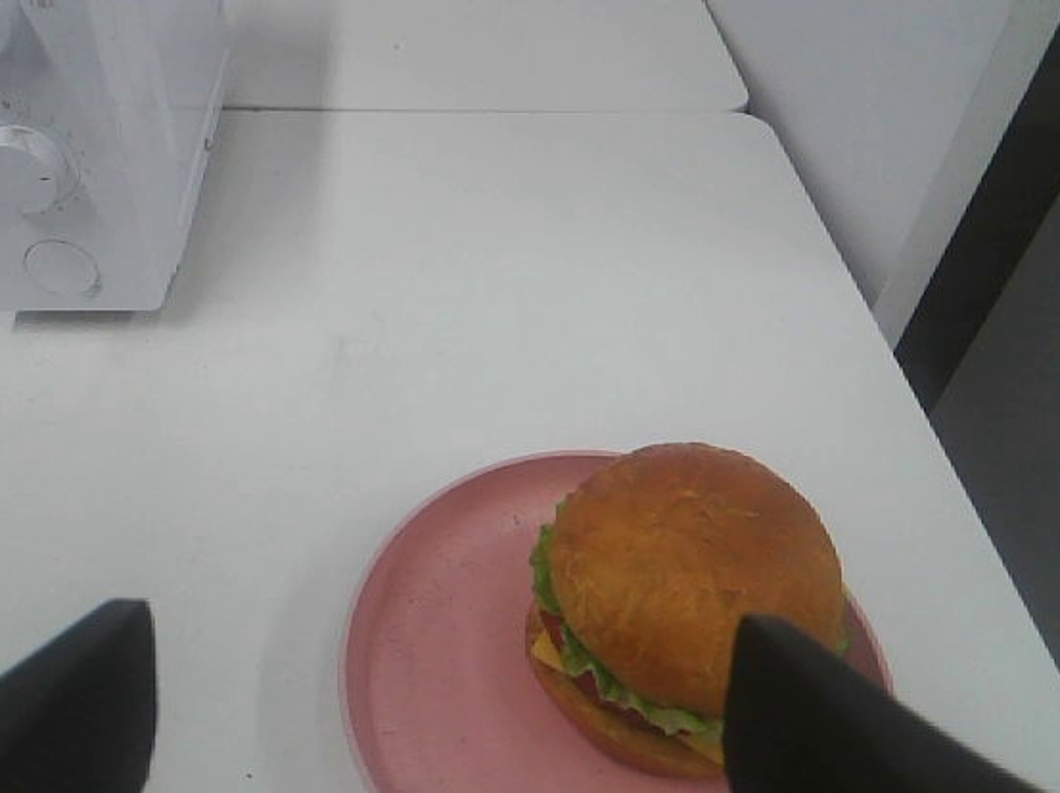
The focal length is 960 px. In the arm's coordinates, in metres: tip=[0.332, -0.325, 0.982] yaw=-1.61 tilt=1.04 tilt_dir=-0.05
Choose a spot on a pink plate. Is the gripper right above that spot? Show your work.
Pink plate: pixel (455, 746)
Where the gripper would land: below the image
Offset right in the image: about 0.014 m
Offset up in the image: about 0.081 m
Image right, in the arm's axes = (cos(yaw), sin(yaw)) = (cos(-1.61), sin(-1.61)) = (-0.039, -0.999)
Image up, in the arm's axes = (-sin(yaw), cos(yaw)) = (0.999, -0.039)
Move = offset right * image right + offset up * image up = 0.014 * (-0.039, -0.999) + 0.081 * (0.999, -0.039) = (0.080, -0.017) m
Goal = tip + move = (0.332, -0.325) + (0.080, -0.017) = (0.412, -0.342) m
Distance to move = sqrt(0.080^2 + (-0.017)^2) = 0.082 m
Lined up (within 0.02 m)? 0.082 >= 0.02, so no
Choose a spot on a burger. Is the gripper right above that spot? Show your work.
Burger: pixel (689, 598)
Where the gripper would land: below the image
Offset right in the image: about 0.084 m
Offset up in the image: about 0.096 m
Image right, in the arm's axes = (cos(yaw), sin(yaw)) = (cos(-1.61), sin(-1.61)) = (-0.039, -0.999)
Image up, in the arm's axes = (-sin(yaw), cos(yaw)) = (0.999, -0.039)
Move = offset right * image right + offset up * image up = 0.084 * (-0.039, -0.999) + 0.096 * (0.999, -0.039) = (0.093, -0.088) m
Goal = tip + move = (0.332, -0.325) + (0.093, -0.088) = (0.425, -0.413) m
Distance to move = sqrt(0.093^2 + (-0.088)^2) = 0.128 m
Lined up (within 0.02 m)? 0.128 >= 0.02, so no
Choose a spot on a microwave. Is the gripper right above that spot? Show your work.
Microwave: pixel (89, 173)
Where the gripper would land: below the image
Offset right in the image: about -0.161 m
Offset up in the image: about 0.331 m
Image right, in the arm's axes = (cos(yaw), sin(yaw)) = (cos(-1.61), sin(-1.61)) = (-0.039, -0.999)
Image up, in the arm's axes = (-sin(yaw), cos(yaw)) = (0.999, -0.039)
Move = offset right * image right + offset up * image up = -0.161 * (-0.039, -0.999) + 0.331 * (0.999, -0.039) = (0.337, 0.148) m
Goal = tip + move = (0.332, -0.325) + (0.337, 0.148) = (0.669, -0.177) m
Distance to move = sqrt(0.337^2 + 0.148^2) = 0.368 m
Lined up (within 0.02 m)? 0.368 >= 0.02, so no
